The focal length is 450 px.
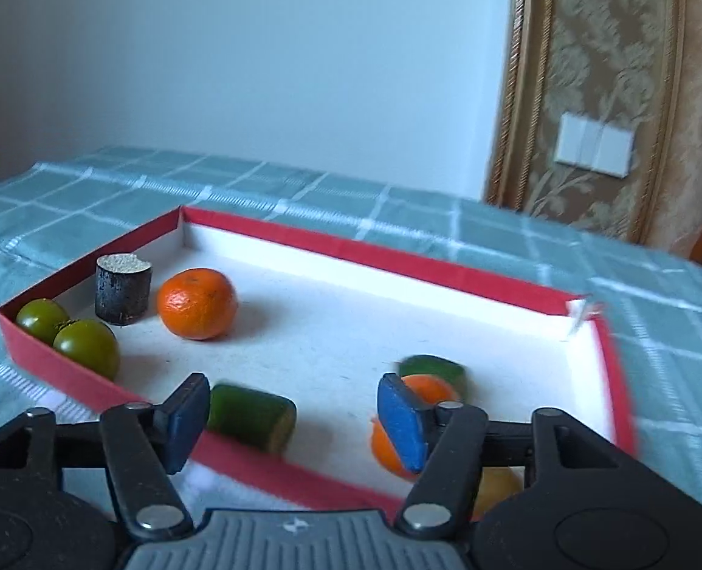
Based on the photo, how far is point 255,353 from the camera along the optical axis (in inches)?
9.84

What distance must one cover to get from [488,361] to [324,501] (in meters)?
0.15

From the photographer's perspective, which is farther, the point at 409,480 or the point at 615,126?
the point at 615,126

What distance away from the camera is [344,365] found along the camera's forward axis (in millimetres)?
254

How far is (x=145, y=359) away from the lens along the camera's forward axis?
0.23 m

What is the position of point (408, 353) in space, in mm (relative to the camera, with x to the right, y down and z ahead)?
(35, 41, 270)

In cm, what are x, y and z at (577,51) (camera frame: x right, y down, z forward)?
(42.5, -41.2, 67.2)

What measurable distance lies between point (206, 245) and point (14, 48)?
82.4cm

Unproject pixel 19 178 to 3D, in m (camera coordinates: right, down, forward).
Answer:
(-0.440, -0.143, 0.479)

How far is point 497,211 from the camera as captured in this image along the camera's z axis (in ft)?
1.84

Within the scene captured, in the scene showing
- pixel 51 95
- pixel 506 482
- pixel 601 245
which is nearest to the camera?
pixel 506 482

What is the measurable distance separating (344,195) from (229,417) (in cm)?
40.1

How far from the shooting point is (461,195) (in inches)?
34.22

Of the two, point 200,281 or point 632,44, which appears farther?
point 632,44

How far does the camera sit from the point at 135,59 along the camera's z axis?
725 millimetres

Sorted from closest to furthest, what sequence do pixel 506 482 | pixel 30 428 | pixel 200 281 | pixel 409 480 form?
pixel 30 428, pixel 506 482, pixel 409 480, pixel 200 281

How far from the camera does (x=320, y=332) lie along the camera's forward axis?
0.905 ft

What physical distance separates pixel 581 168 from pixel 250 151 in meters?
0.64

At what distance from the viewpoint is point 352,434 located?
0.685ft

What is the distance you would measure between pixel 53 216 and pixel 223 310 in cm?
27.9

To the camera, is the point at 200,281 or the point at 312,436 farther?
the point at 200,281

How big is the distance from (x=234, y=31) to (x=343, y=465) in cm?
78.1

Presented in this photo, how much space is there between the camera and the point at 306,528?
0.179ft
